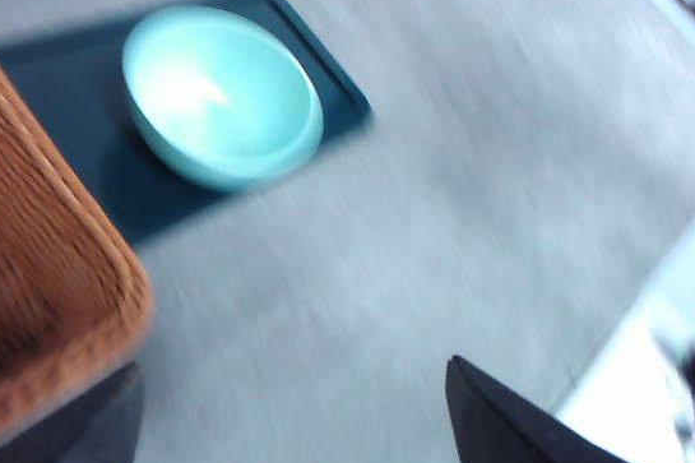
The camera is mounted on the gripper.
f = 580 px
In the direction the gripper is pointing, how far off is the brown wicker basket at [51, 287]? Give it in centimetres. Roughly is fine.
17 cm from the fingertips.
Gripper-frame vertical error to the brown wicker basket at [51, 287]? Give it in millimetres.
Move 59 mm down.
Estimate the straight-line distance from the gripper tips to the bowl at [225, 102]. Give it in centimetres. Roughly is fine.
32 cm, roughly.
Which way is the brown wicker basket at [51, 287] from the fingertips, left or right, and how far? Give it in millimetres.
Should be 128 mm to the left.
